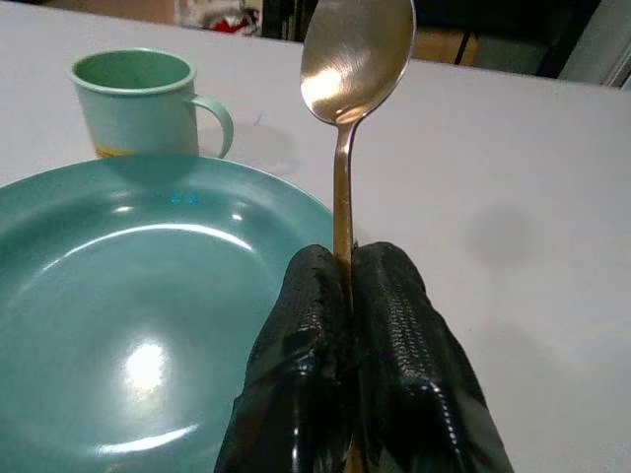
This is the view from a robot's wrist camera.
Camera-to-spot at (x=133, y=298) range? 21.1 cm
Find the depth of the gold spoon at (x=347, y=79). 13.1 cm
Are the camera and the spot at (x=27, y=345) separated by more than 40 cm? No
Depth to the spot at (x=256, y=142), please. 35.1 cm
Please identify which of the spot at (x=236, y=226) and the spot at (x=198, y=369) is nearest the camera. The spot at (x=198, y=369)
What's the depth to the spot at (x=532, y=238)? 29.6 cm
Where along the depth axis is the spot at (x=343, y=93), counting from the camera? 13.2 cm
